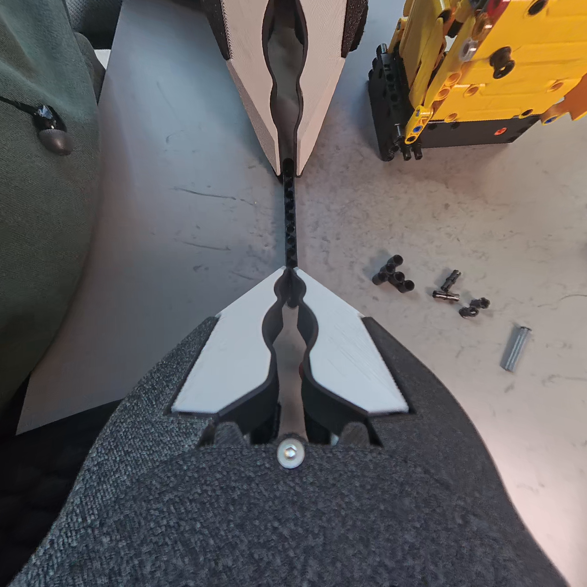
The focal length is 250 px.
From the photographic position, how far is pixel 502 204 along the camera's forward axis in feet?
0.593

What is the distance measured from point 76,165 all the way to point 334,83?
15.5 centimetres

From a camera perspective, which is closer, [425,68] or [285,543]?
[285,543]

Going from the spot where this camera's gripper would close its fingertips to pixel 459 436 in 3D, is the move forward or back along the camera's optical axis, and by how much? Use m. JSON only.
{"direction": "back", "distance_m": 0.094}

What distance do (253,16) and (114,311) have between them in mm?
178

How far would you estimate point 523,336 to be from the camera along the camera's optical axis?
160mm

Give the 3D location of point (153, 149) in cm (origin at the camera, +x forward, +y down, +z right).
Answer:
(17.5, -10.2, -9.9)

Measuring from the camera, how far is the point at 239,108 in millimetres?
184

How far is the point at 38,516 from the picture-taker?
11.6 cm

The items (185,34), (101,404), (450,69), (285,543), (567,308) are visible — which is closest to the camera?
(285,543)

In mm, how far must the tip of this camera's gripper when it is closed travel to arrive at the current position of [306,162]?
85

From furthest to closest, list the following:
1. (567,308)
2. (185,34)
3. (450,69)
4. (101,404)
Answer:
(185,34), (567,308), (101,404), (450,69)

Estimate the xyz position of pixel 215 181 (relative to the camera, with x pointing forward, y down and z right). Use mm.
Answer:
(173, -79, -55)

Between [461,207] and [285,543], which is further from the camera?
[461,207]

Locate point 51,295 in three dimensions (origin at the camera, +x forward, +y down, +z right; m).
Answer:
(0.134, 0.001, -0.131)

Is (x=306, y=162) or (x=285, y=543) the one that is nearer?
(x=285, y=543)

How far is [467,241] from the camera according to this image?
0.174 metres

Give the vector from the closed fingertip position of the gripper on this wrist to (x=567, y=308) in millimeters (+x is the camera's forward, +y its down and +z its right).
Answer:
(16, 25, 188)

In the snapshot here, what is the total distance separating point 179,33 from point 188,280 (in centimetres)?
19.9

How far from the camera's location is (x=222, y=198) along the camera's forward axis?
0.171m

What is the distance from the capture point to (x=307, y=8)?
0.122 m

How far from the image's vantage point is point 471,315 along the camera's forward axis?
157mm

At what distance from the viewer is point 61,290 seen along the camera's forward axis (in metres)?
0.139

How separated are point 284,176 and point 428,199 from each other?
0.106 meters

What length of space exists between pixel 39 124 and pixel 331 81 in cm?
15.4

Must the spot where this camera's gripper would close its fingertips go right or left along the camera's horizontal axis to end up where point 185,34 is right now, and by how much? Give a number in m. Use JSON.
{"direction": "left", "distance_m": 0.084}

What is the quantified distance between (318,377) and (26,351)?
0.538 ft
